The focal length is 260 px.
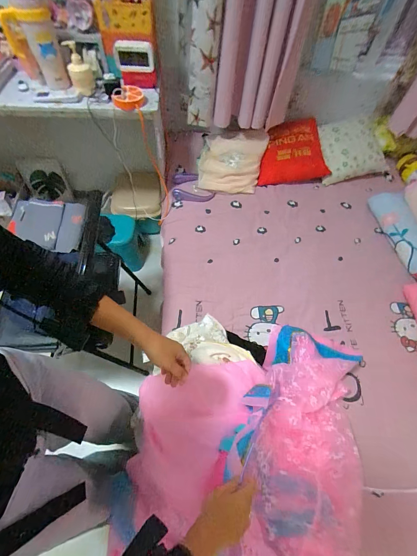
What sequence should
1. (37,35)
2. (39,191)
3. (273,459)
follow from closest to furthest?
(273,459) < (37,35) < (39,191)

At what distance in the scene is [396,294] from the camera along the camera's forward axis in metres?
1.087

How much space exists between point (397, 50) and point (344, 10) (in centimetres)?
69.4

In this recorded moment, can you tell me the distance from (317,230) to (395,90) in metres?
0.746

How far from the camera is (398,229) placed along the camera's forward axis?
3.853 feet

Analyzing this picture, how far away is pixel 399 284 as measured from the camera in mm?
1112

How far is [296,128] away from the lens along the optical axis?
50.22 inches

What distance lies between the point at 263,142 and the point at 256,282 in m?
0.722

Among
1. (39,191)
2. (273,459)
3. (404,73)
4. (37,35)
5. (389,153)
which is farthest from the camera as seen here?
(39,191)

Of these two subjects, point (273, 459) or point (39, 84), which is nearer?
point (273, 459)

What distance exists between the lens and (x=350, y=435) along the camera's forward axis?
0.734m

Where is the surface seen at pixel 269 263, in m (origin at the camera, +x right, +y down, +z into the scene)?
(0.267, -0.065, 1.146)

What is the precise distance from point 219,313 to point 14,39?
125.2 centimetres

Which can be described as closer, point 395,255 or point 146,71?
point 146,71

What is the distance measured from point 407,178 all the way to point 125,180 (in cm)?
146.8

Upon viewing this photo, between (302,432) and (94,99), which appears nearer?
(302,432)

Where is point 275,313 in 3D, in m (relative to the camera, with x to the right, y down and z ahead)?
(0.261, 0.138, 1.010)

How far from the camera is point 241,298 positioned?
42.41 inches

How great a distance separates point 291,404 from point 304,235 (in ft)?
2.594

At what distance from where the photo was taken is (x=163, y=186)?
1334 mm

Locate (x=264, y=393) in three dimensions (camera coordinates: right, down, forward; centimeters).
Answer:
(13.0, 26.9, 60.7)

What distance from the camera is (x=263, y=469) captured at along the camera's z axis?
0.612m

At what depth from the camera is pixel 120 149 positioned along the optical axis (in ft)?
3.728
